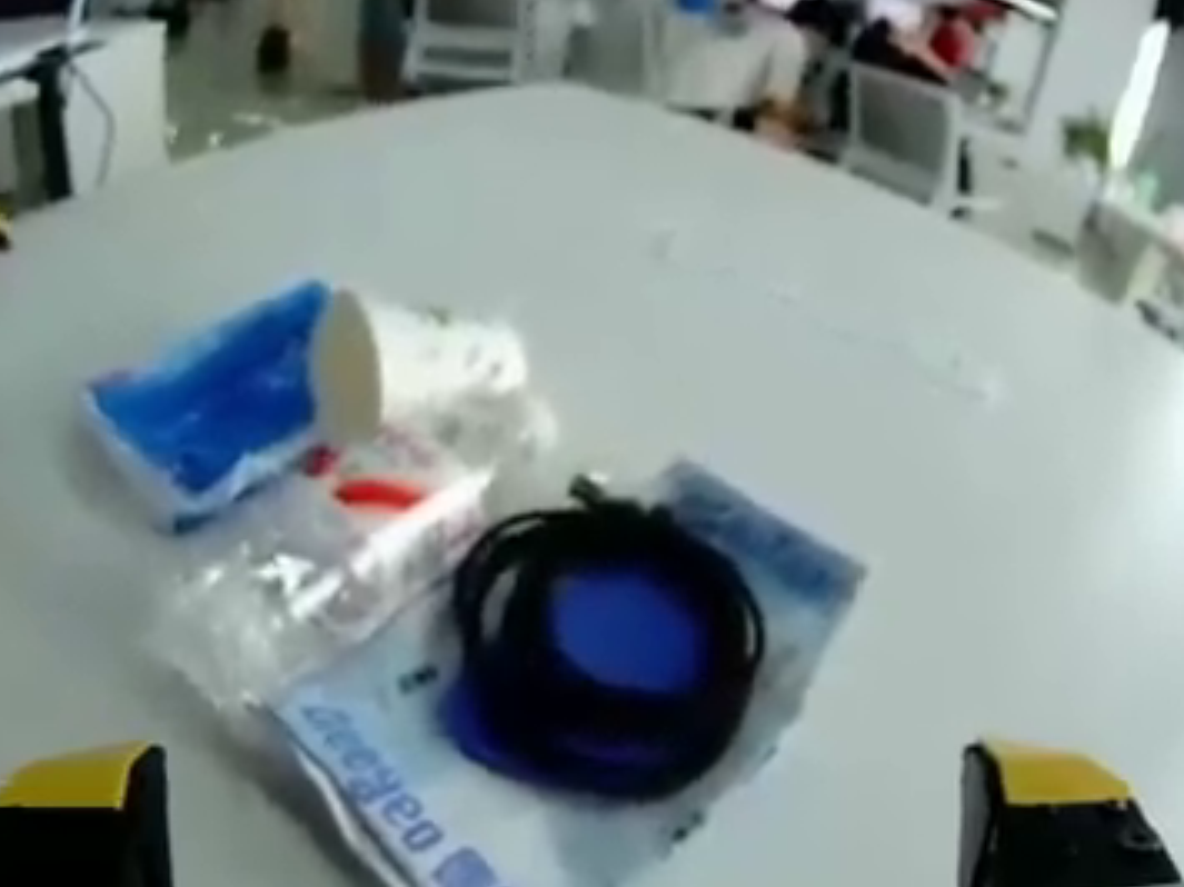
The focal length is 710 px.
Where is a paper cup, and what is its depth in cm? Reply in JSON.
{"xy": [388, 361], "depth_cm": 26.9}
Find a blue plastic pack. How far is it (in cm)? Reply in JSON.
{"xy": [211, 418], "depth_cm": 30.3}
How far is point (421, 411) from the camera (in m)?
0.282
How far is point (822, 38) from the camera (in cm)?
219.3
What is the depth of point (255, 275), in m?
0.436
